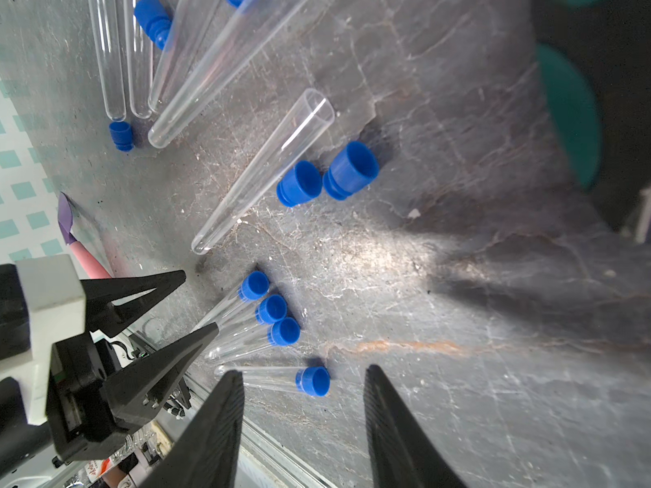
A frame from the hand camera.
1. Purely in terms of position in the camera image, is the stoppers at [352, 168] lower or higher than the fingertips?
higher
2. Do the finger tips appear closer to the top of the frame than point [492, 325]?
no
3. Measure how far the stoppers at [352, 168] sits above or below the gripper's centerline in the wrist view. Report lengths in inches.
2.5 up
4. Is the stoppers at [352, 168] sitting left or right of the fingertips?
right
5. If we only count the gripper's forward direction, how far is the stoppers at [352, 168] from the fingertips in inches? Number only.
1.3
